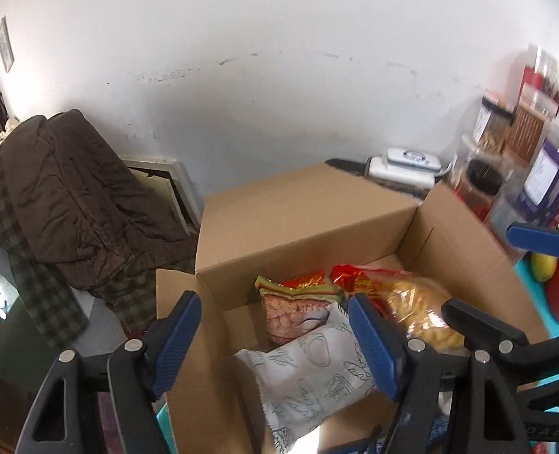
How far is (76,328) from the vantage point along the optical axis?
404mm

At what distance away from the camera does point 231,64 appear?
397mm

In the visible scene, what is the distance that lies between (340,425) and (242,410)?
0.093 meters

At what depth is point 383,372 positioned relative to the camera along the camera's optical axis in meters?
0.069

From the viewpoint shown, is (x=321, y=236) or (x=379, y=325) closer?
(x=379, y=325)

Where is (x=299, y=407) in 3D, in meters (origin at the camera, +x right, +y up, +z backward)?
(0.014, -0.117, -0.131)

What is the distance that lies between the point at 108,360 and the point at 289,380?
0.121 meters

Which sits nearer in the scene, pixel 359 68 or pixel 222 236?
pixel 222 236

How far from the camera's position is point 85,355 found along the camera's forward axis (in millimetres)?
430

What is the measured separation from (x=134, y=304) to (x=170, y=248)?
19.2cm

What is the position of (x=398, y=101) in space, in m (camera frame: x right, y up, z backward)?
(0.197, 0.207, -0.340)

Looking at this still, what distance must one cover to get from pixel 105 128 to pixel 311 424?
0.978m

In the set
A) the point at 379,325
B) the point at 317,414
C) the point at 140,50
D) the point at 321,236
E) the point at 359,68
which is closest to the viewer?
the point at 379,325

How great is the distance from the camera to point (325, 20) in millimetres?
283

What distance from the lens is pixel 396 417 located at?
0.046 m

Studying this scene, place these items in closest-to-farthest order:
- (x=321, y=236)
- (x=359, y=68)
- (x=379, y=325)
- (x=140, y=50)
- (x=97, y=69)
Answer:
(x=379, y=325) → (x=321, y=236) → (x=359, y=68) → (x=140, y=50) → (x=97, y=69)

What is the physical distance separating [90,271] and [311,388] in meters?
0.582

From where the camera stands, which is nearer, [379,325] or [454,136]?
[379,325]

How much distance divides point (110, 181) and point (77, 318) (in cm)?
36.2

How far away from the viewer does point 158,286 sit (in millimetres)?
159

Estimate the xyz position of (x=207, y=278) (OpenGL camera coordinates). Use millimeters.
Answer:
(-63, -46, -209)

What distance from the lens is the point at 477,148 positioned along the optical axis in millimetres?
280

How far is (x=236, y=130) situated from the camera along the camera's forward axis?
20.37 inches
